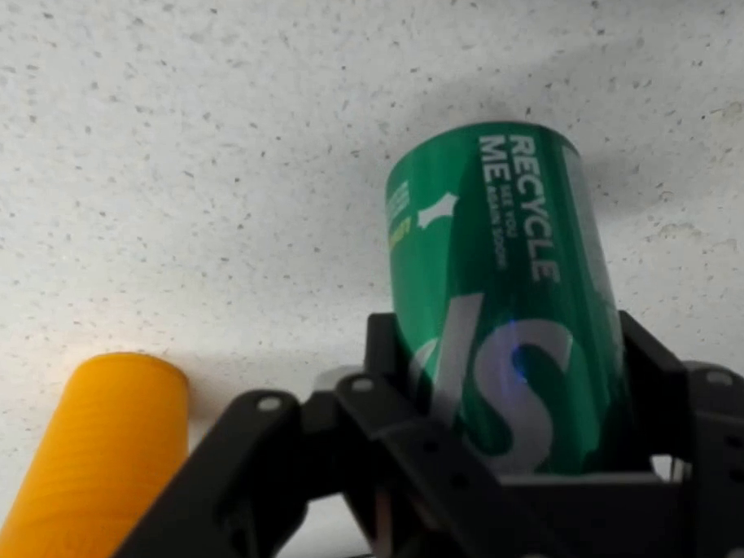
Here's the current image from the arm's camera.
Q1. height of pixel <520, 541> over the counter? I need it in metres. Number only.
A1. 0.161

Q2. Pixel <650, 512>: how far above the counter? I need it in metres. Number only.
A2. 0.155

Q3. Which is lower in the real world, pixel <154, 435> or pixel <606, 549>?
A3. pixel <154, 435>

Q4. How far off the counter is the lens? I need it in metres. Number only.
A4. 0.186

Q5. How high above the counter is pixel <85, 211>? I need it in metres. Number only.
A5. 0.000

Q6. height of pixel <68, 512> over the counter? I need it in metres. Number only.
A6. 0.083

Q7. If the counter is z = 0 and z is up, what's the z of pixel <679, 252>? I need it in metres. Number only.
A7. 0.000

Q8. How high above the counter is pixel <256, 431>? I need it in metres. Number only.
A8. 0.130

